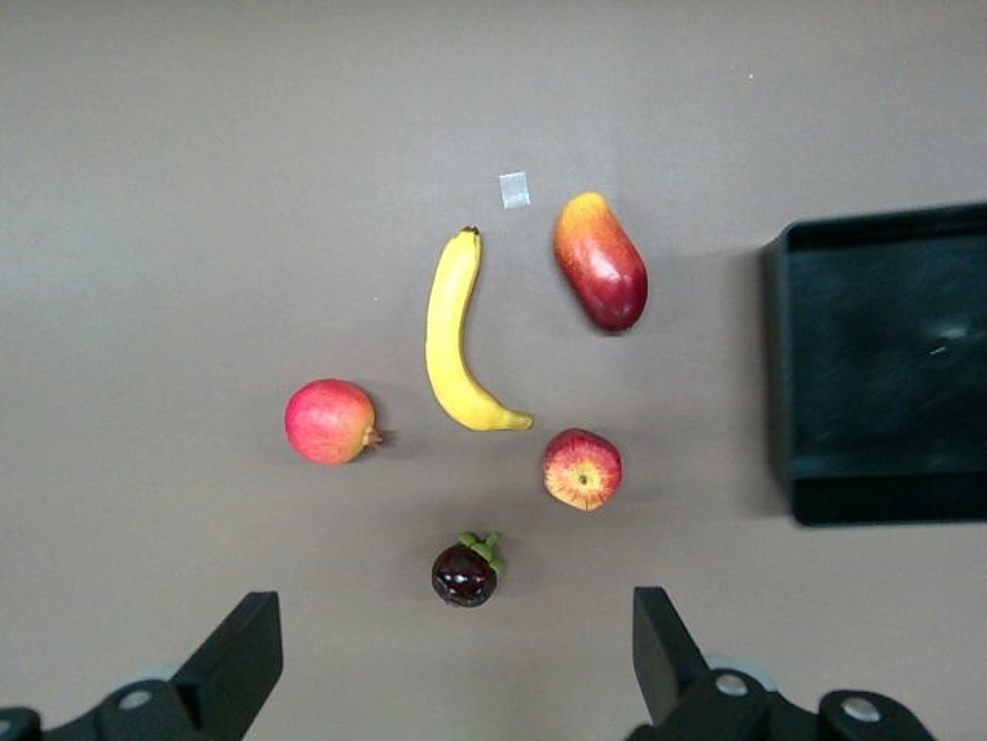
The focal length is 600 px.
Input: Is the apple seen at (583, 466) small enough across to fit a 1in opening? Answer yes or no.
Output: No.
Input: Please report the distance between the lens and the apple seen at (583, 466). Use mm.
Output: That's 511mm.
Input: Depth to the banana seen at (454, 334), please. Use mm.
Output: It's roughly 535mm from the lens.
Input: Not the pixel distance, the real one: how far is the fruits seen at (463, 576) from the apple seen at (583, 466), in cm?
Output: I get 14.9cm.
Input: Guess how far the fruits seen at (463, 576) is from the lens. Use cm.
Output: I'd say 53.9cm.
